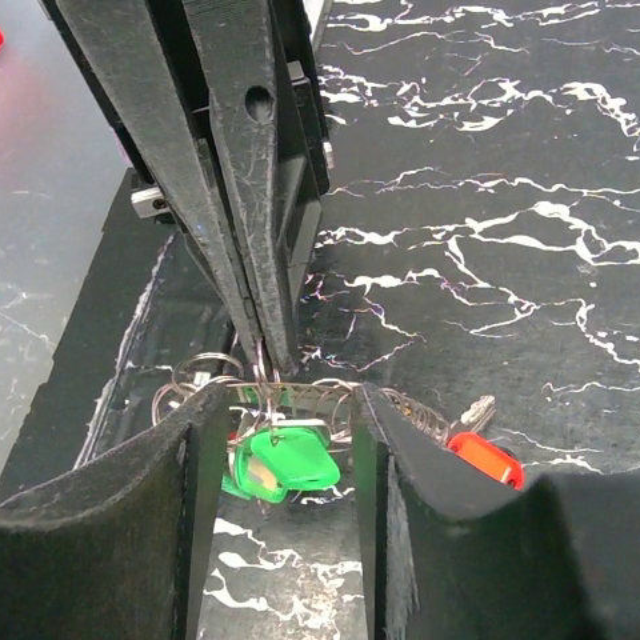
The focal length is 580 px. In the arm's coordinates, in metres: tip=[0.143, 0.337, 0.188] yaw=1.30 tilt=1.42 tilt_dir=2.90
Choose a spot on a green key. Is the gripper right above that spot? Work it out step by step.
Green key: at (290, 447)
Spot straight below the gripper: (321, 450)
Gap right in the image ≈ -0.010 m
Gap up in the image ≈ 0.001 m
Image right, in the arm's axes = (cos(yaw), sin(yaw)) = (cos(1.30), sin(1.30)) = (0.267, 0.964)
Image up, in the arm's axes = (-sin(yaw), cos(yaw)) = (-0.964, 0.267)
Move = gap right * image right + gap up * image up = -0.010 * (0.267, 0.964) + 0.001 * (-0.964, 0.267) = (-0.004, -0.009) m
Goal = tip + move = (0.143, 0.337) + (-0.004, -0.009) = (0.139, 0.328) m
Distance to move = sqrt((-0.004)^2 + (-0.009)^2) = 0.010 m
Lined up (within 0.02 m)? 0.010 < 0.02, so yes
